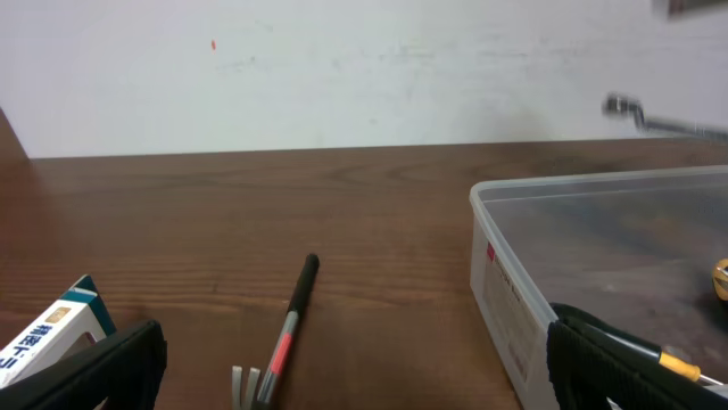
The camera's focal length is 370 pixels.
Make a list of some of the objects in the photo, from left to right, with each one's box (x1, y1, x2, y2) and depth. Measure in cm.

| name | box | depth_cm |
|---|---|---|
| white and teal box | [0, 276, 116, 388] | 22.7 |
| black and red pen | [233, 254, 320, 410] | 31.3 |
| clear plastic box | [470, 166, 728, 410] | 35.2 |

